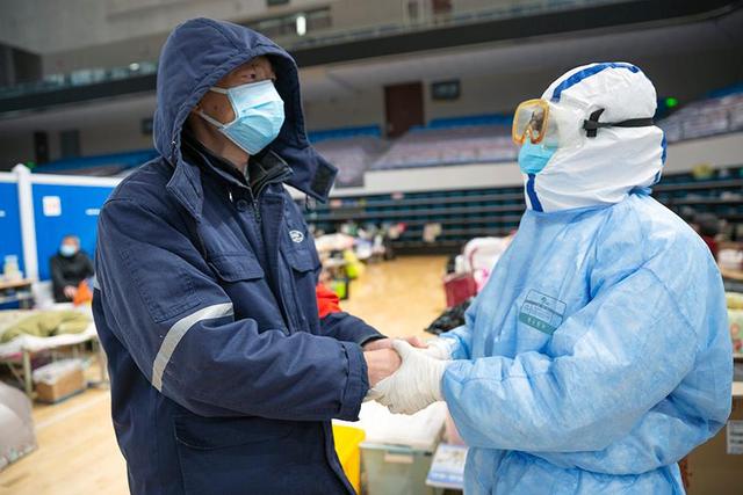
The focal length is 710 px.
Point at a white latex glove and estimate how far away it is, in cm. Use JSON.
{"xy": [411, 381], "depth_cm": 139.1}
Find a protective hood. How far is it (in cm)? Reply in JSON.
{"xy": [202, 72], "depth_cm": 138.2}
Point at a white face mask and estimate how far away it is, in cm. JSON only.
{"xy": [251, 115], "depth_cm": 154.0}
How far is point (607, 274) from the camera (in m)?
1.257
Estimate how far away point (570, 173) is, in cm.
135.8
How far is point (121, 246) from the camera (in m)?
1.274
